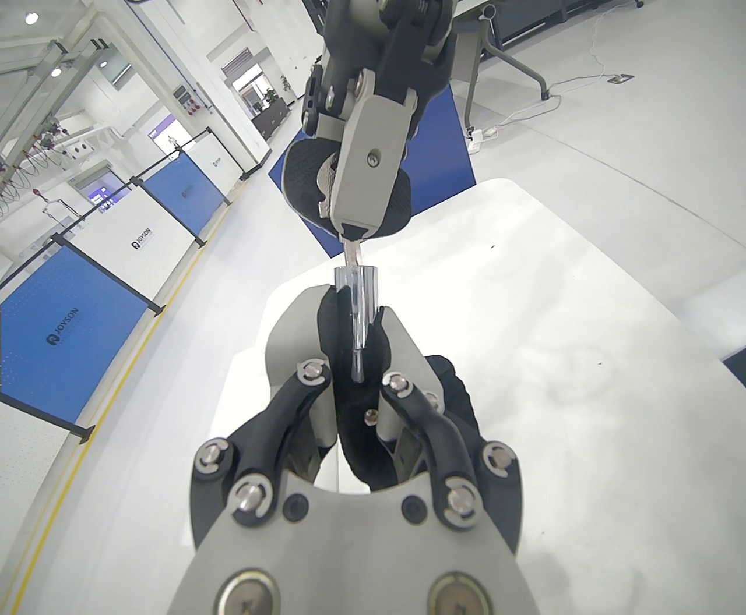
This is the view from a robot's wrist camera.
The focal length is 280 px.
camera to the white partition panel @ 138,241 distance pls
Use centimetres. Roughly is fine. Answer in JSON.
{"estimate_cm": 331}
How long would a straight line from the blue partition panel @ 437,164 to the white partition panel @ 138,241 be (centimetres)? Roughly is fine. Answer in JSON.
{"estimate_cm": 399}
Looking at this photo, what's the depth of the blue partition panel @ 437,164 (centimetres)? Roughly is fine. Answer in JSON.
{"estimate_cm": 58}
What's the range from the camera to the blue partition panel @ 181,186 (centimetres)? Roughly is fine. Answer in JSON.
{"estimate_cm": 413}
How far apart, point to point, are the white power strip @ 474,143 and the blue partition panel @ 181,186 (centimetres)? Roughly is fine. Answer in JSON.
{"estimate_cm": 418}
